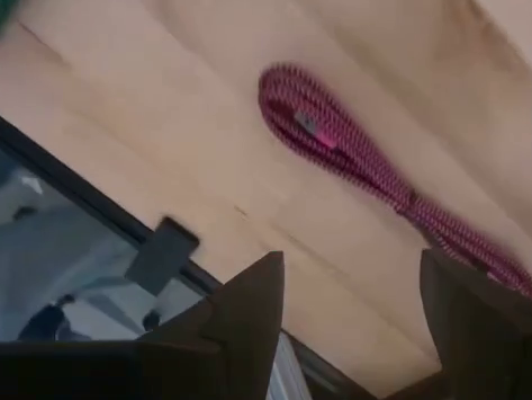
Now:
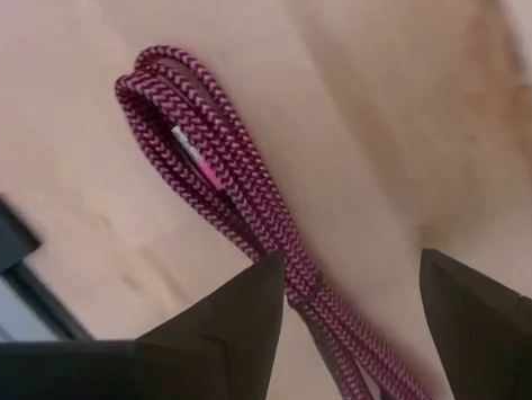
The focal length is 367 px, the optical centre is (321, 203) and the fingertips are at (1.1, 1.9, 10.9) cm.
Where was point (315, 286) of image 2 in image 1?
[412, 198]
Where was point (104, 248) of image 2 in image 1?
[241, 230]
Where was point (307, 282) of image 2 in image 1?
[406, 196]
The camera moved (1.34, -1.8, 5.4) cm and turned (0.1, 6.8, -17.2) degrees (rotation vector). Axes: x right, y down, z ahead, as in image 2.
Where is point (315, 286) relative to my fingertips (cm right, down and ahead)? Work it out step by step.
In image 1: (412, 198)
Lens distortion: small
With the camera's turn undone = (412, 198) rotated by (-0.1, -6.8, 17.2) degrees = (365, 219)
Parallax in y = 219 - 286 = -67 px
Pixels from centre = 219 - 203 = 16 px
Depth = (focal length * move down - pixels from centre * move ahead) / parallax = (367 * (-1.8) - 16 * 5.4) / (-67) = (-660.6 - 86.4) / (-67) = -747 / (-67) = 11.1 cm
Right of the camera = (x - centre x) * depth / focal length = (315 - 321) * 11.1 / 367 = -0.2 cm
Down from the camera = (y - centre y) * depth / focal length = (286 - 203) * 11.1 / 367 = 2.5 cm
Offset = (right, down, depth) - fingertips = (-0.2, 2.5, 11.1) - (1.1, 1.9, 10.9) = (-1.3, 0.6, 0.2) cm
Is that point where the fingertips would close? yes
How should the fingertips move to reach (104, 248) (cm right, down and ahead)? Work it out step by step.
In image 1: (241, 230)
Lens distortion: small
With the camera's turn undone = (241, 230) rotated by (-0.1, -6.8, 17.2) degrees = (190, 199)
Parallax in x = 190 - 104 = 86 px
Pixels from centre = 190 - 321 = -131 px
Depth = (focal length * move right - pixels from centre * move ahead) / parallax = (367 * 1.34 - (-131) * 5.4) / 86 = (491.78 - (-707.4)) / 86 = 1199.18 / 86 = 13.9 cm
Right of the camera = (x - centre x) * depth / focal length = (104 - 321) * 13.9 / 367 = -8.2 cm
Down from the camera = (y - centre y) * depth / focal length = (248 - 203) * 13.9 / 367 = 1.7 cm
Offset = (right, down, depth) - fingertips = (-8.2, 1.7, 13.9) - (1.1, 1.9, 10.9) = (-9.3, -0.2, 3.0) cm
Is that point where the fingertips would close? no
